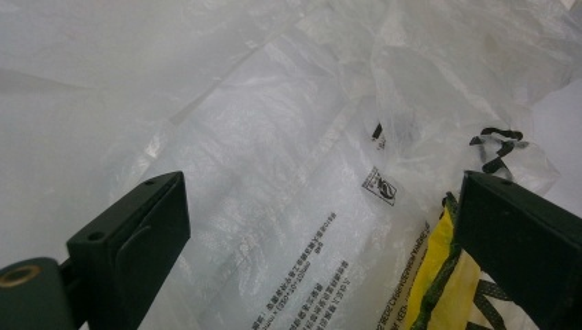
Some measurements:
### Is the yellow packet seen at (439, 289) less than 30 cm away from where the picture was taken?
yes

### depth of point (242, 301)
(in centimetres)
about 14.4 cm

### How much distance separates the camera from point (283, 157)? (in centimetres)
about 18.2 cm

